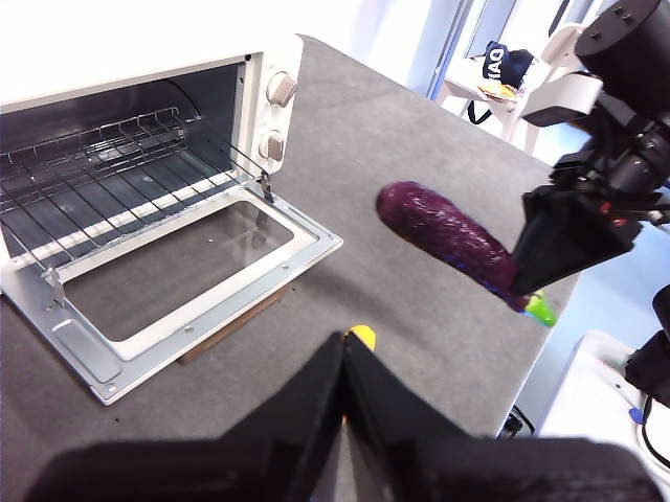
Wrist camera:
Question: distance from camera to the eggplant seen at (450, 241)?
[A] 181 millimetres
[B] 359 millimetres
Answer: B

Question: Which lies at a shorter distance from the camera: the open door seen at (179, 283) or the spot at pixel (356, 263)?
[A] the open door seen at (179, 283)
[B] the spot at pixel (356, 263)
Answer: A

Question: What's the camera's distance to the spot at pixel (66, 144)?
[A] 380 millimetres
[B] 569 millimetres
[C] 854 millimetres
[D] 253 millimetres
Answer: B

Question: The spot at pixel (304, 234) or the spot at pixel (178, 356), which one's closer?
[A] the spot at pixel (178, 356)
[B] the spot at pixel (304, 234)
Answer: A

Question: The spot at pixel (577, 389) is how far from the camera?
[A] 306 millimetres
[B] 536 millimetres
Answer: B

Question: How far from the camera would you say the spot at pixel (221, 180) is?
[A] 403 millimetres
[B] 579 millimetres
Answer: B

